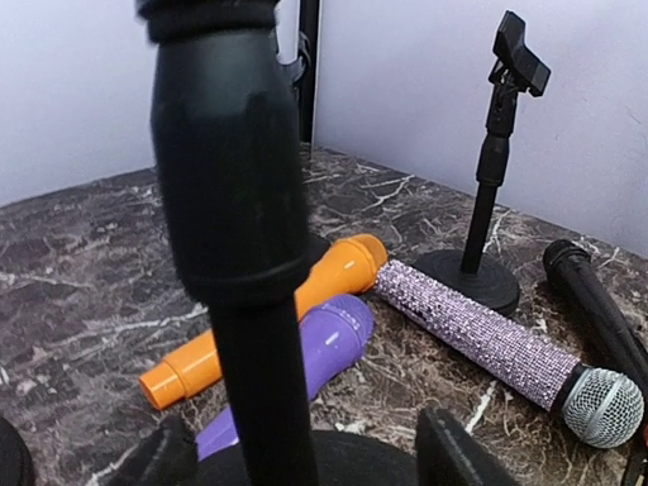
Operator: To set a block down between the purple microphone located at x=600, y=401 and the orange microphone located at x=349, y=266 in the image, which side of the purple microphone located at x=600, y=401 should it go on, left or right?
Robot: Left
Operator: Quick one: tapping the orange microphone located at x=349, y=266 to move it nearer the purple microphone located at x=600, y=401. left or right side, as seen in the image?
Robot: Left
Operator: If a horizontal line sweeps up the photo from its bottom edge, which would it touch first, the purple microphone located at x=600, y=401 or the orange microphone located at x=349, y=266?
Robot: The purple microphone
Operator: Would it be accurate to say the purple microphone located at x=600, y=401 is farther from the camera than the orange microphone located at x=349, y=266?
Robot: No
